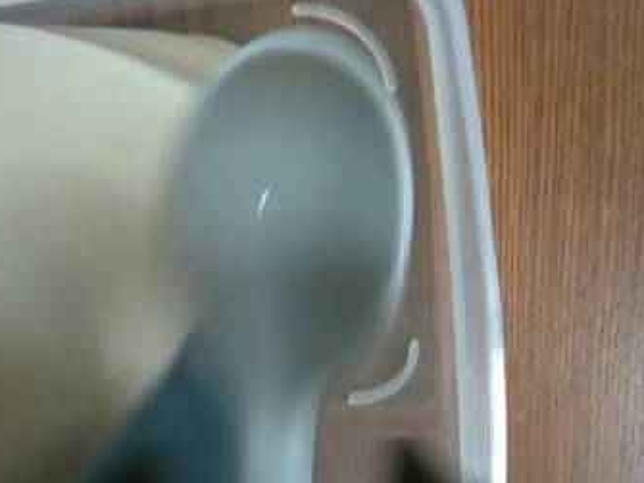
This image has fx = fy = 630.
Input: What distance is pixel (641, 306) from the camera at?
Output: about 20.6 centimeters
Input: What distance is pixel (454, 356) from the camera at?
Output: about 22.8 centimeters
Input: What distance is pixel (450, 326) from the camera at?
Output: about 22.2 centimeters
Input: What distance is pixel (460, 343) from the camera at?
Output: about 22.5 centimeters
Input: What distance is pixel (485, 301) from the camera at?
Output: about 21.6 centimeters
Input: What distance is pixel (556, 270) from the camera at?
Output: about 20.6 centimeters
